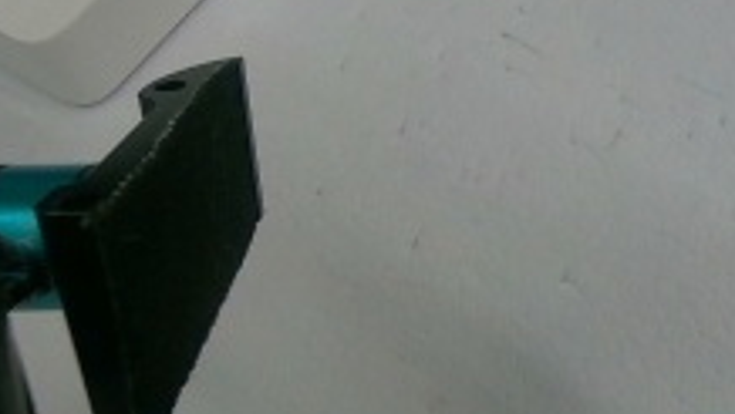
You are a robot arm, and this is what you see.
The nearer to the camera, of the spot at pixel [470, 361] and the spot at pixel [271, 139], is the spot at pixel [470, 361].
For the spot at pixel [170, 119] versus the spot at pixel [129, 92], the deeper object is the spot at pixel [129, 92].
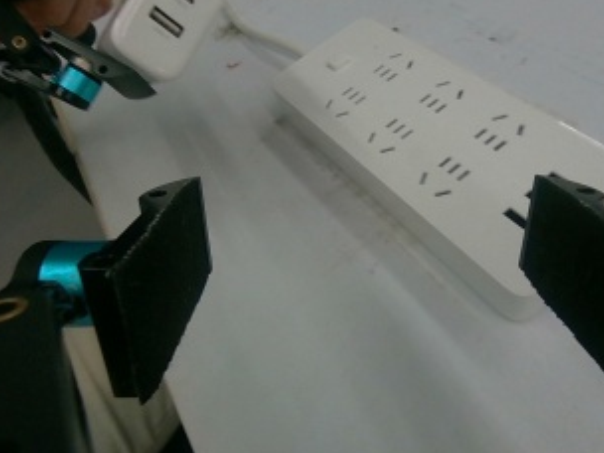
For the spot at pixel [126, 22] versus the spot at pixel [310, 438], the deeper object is the spot at pixel [310, 438].
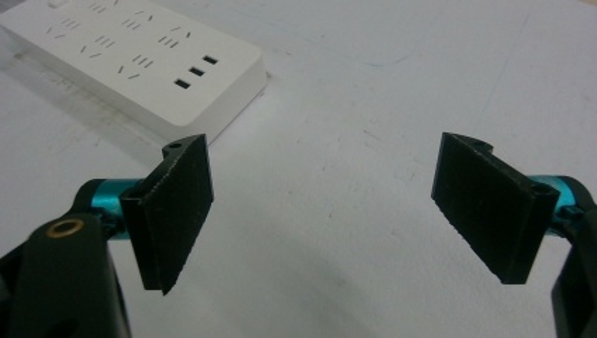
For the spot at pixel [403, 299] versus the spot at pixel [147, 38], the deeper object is the spot at pixel [147, 38].
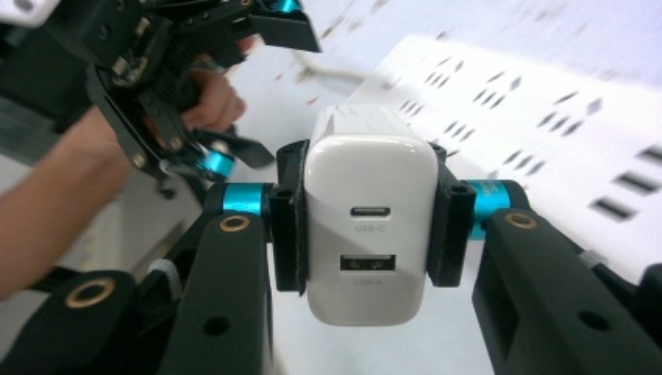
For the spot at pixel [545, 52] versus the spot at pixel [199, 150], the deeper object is the spot at pixel [545, 52].
